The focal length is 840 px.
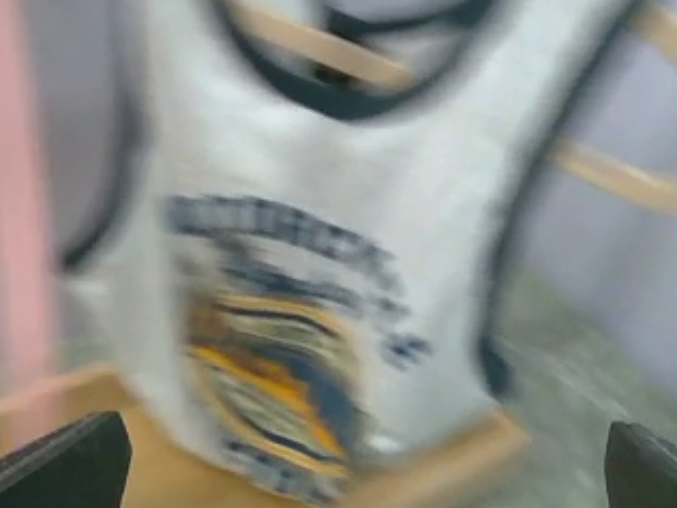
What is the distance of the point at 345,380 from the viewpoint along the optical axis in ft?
1.77

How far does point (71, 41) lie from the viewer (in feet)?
2.04

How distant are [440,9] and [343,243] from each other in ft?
0.49

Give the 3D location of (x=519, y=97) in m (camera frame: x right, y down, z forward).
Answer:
(0.091, -0.077, 0.422)

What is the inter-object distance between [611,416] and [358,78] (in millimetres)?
490

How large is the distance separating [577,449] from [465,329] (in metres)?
0.33

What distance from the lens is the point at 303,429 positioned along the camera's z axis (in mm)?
583

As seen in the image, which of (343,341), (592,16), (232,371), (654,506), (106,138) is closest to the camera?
(654,506)

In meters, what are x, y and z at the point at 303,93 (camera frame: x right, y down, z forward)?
(-0.019, -0.090, 0.491)

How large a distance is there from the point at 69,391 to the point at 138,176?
0.21m

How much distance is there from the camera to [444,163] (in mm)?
455

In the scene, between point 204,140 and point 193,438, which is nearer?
point 204,140

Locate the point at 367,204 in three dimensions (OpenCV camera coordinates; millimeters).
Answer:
(17, -28, 493)

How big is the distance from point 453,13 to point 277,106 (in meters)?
0.12

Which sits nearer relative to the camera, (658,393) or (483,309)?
(483,309)

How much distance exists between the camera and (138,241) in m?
0.57

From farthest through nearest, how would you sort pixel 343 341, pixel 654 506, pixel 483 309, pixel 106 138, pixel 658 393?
pixel 658 393 > pixel 106 138 > pixel 343 341 > pixel 483 309 > pixel 654 506

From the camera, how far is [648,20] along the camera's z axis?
38.3cm

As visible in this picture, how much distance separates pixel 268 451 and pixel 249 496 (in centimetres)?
8.1

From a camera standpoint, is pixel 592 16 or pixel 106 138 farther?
pixel 106 138

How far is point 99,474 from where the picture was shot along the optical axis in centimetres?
13.7

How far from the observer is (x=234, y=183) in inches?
20.60

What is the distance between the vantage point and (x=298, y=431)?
0.59 metres
